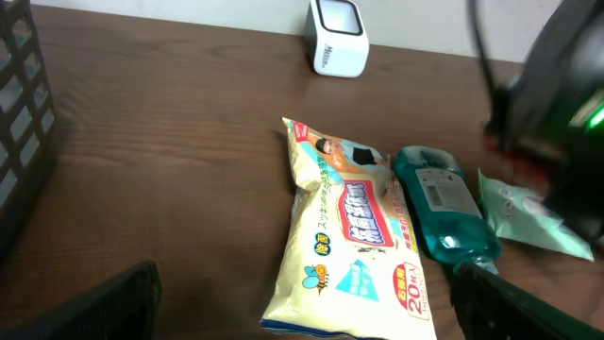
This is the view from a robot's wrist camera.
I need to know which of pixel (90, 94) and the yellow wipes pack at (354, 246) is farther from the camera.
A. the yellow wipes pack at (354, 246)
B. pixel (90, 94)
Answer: B
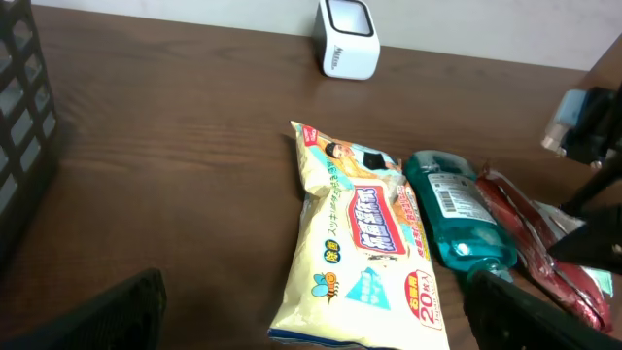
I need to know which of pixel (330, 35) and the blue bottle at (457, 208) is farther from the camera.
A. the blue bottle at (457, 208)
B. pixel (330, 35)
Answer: B
